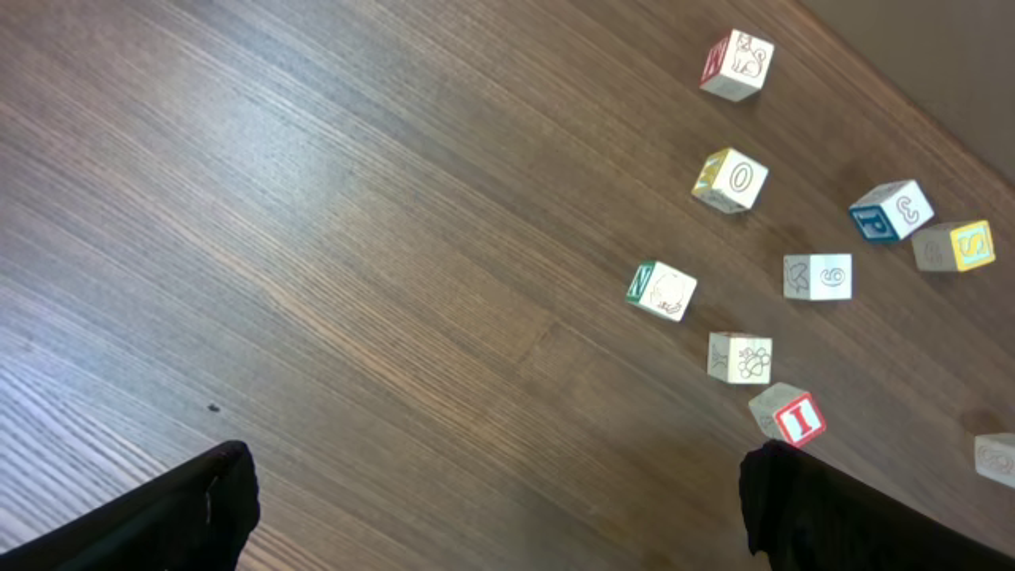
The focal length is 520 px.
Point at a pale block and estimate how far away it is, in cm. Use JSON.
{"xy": [815, 272], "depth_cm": 34.0}
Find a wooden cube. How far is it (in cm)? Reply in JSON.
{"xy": [741, 54], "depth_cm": 32.9}
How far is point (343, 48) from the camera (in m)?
0.33
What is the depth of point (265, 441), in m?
0.33
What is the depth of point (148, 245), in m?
0.32
